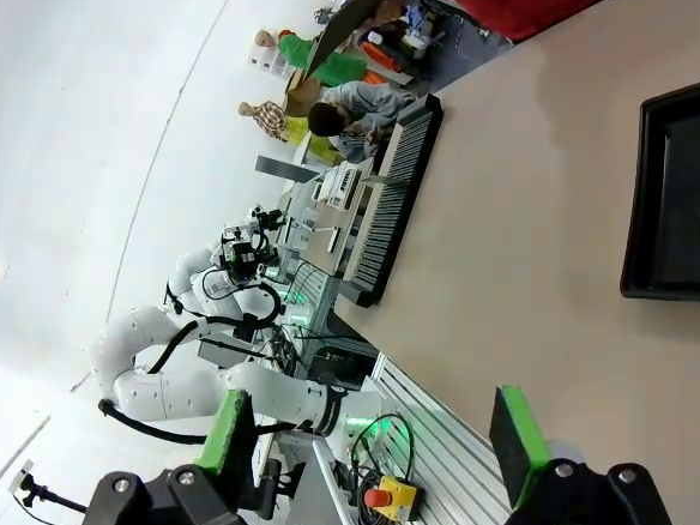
**Which one's further back, the spot at (487, 381) or the black shallow tray near (693, 192)?**
spot at (487, 381)

**So is the spot at (164, 266) further from the camera than 10 meters, would you say? Write 1 for yes and 0 for no.**
0

**I need to know which is nearer the camera, the spot at (320, 336) or the spot at (488, 194).**
spot at (488, 194)

**From the camera's point of view, is the spot at (42, 156) more than 9 meters away? Write 1 for yes and 0 for no.**
0

**Let me check the distance from the spot at (164, 266) to the spot at (488, 194). Use m.**
4.96

